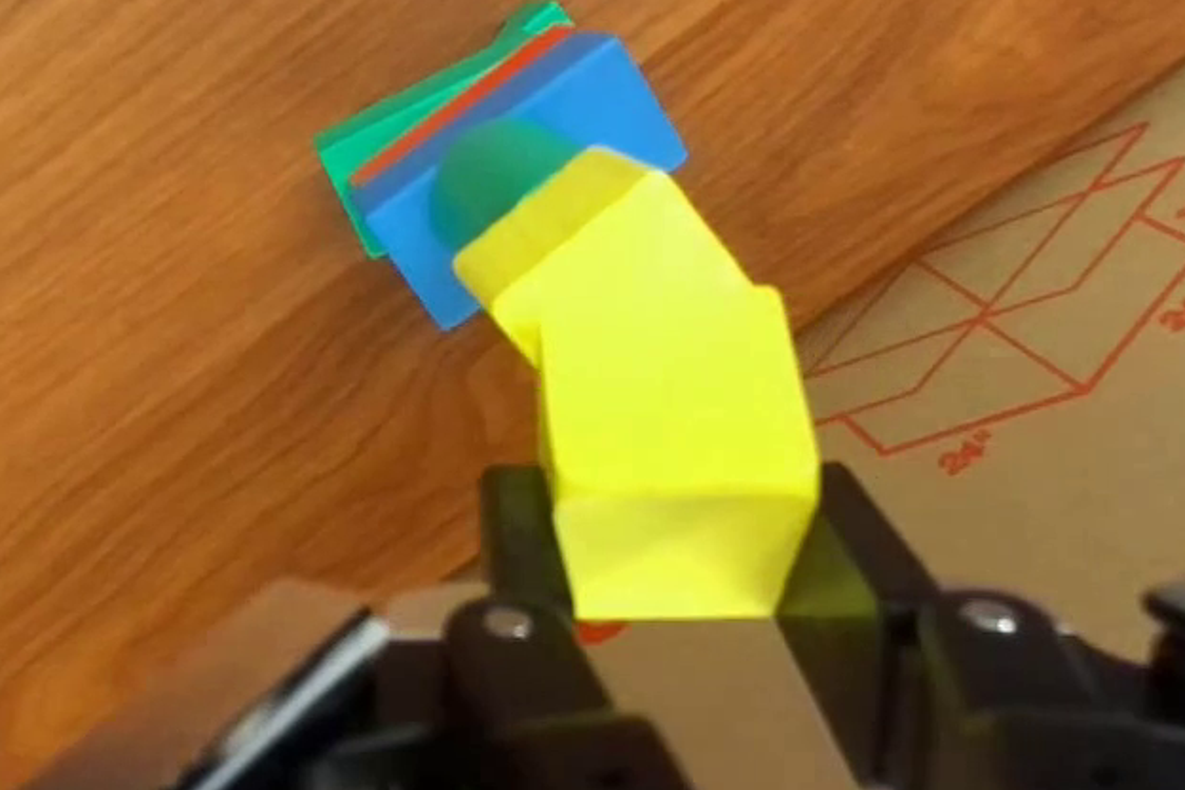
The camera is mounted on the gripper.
Measured across, the block @ column 682, row 456 comes to 3.1 cm.
From the viewpoint of this photo, the block @ column 682, row 456 is 16.4 cm away.
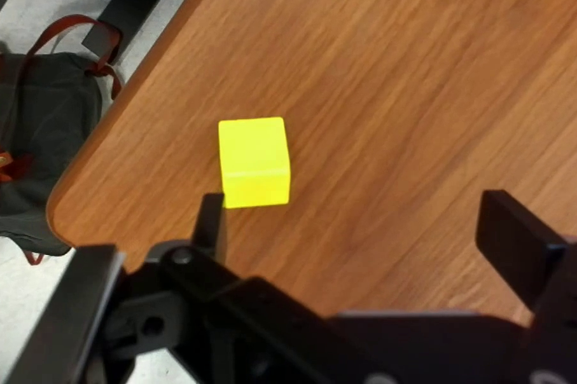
From the viewpoint of this photo, the dark bag is 72.3 cm away.
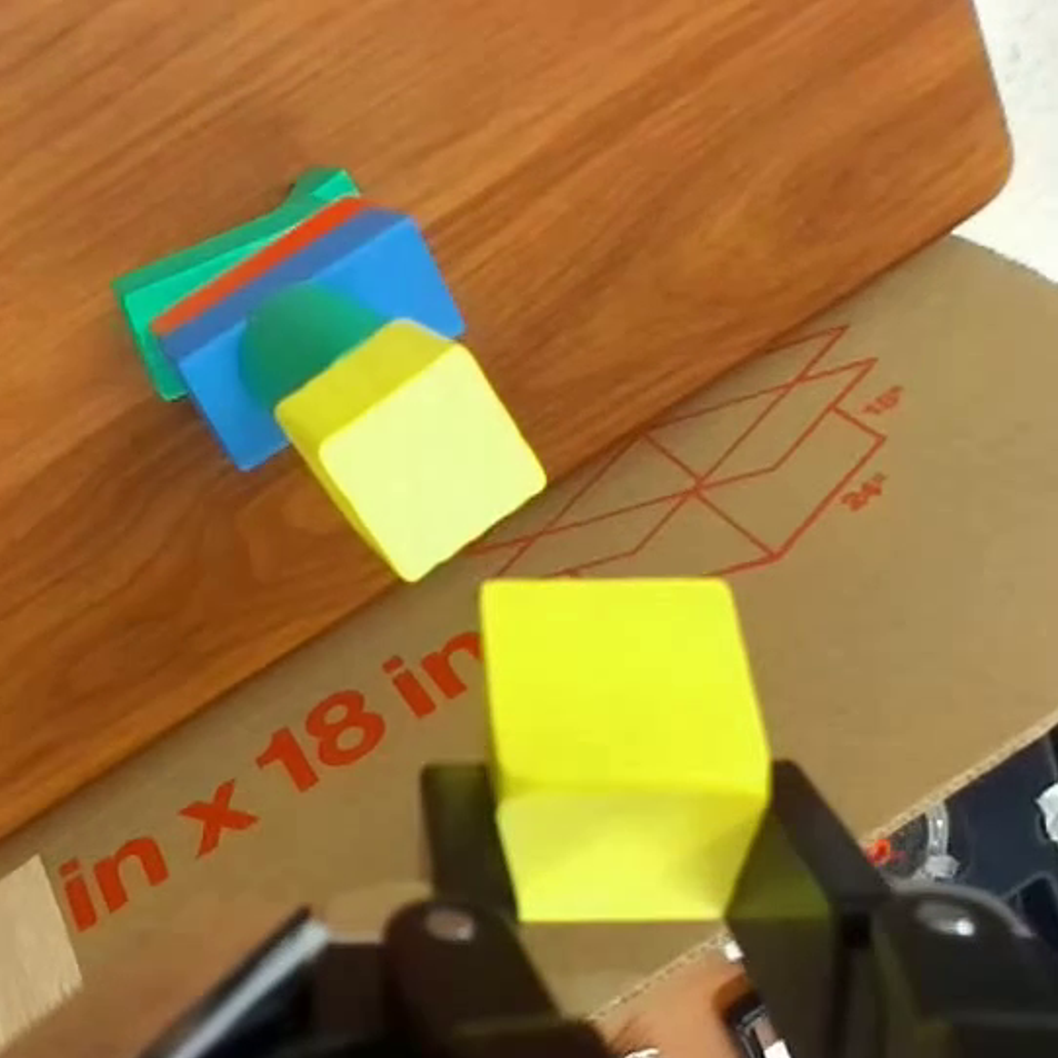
From the viewpoint of this photo, the block @ column 619, row 682 is 17.2 cm away.
